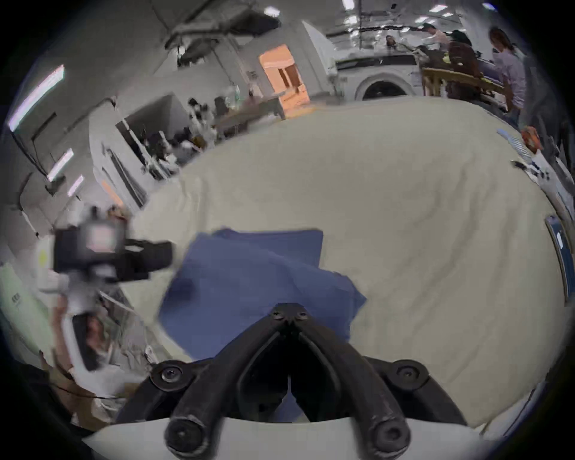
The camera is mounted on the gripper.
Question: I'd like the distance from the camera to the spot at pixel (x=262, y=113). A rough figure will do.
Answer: Depth: 109 cm.

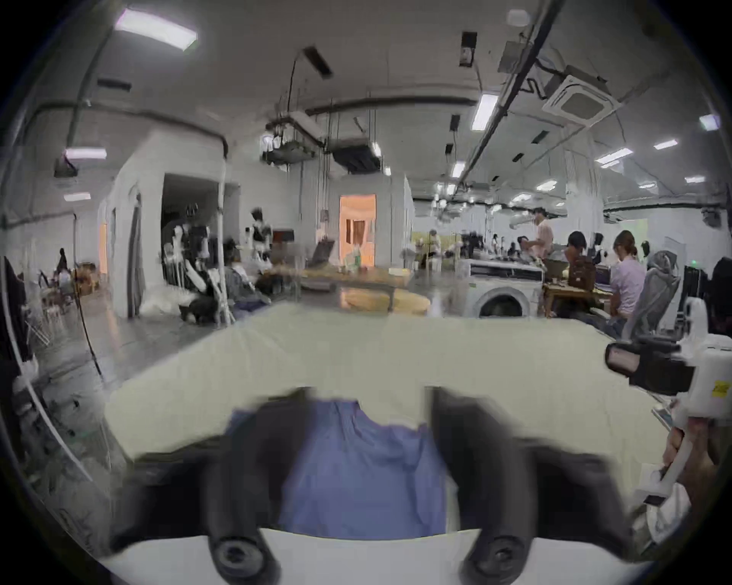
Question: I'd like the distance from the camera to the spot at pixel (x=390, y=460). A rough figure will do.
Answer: Depth: 31 cm.

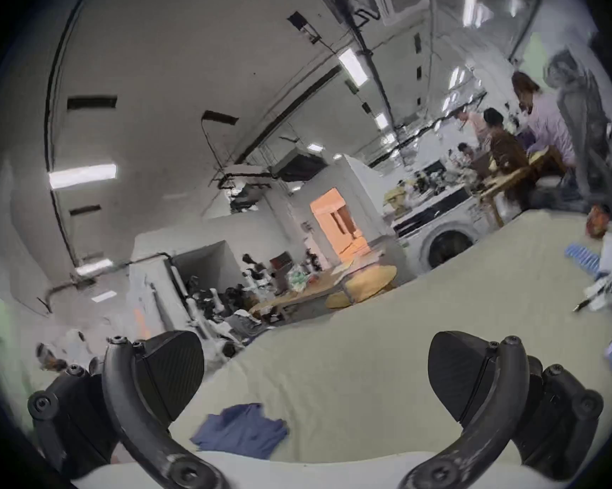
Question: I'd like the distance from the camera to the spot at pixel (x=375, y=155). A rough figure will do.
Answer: Depth: 809 cm.

